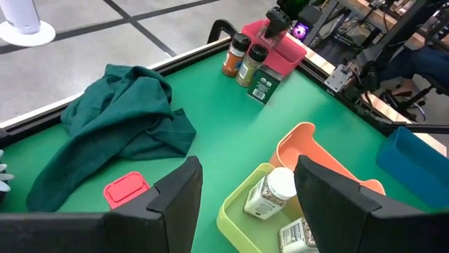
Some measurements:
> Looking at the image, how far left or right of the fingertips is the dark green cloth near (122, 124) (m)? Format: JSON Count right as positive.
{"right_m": -0.180}
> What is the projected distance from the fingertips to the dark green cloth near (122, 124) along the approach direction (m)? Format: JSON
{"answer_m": 0.251}
